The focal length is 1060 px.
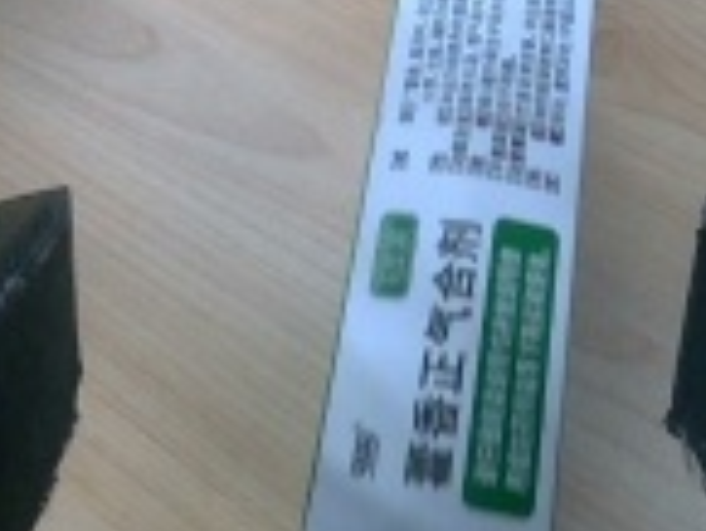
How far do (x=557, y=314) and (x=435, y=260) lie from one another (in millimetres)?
16

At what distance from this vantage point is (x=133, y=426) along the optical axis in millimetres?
219

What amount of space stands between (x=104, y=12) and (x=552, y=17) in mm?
146

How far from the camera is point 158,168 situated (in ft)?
0.79

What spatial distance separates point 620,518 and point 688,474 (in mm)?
17

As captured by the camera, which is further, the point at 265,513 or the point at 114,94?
the point at 114,94

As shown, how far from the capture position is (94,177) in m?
0.24

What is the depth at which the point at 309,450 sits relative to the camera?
21.8 cm

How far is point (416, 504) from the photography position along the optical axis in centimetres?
12.1

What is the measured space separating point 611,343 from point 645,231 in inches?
1.08

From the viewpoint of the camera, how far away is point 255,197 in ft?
0.79

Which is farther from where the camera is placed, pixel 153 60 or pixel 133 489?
pixel 153 60

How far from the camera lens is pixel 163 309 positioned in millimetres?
229

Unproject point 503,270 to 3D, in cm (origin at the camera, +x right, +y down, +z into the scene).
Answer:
(1.8, 0.0, 13.2)

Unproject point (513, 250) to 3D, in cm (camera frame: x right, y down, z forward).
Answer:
(2.0, -0.2, 13.3)

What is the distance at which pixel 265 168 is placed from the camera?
242 mm

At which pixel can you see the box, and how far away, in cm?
(479,197), 13.5 cm
